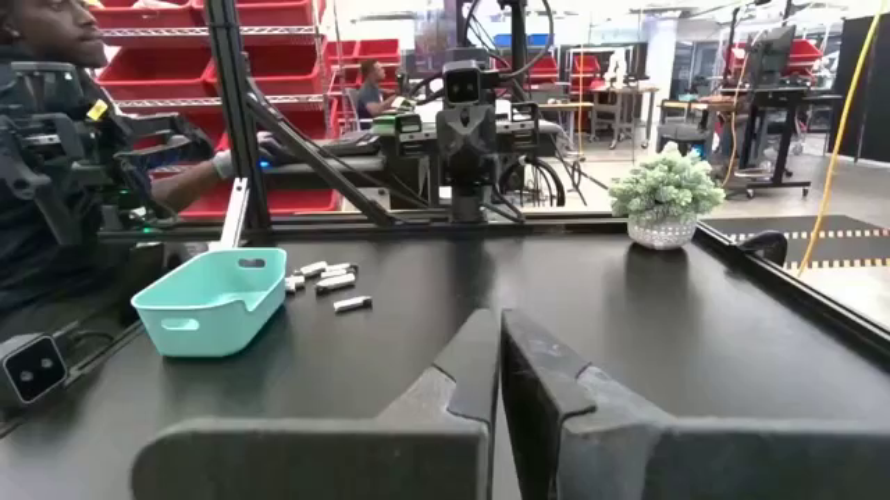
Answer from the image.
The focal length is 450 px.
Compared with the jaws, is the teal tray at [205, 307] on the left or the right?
I'm going with left.

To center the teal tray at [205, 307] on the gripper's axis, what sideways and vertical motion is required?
Move the gripper 22.8 cm to the left and 12.9 cm down.

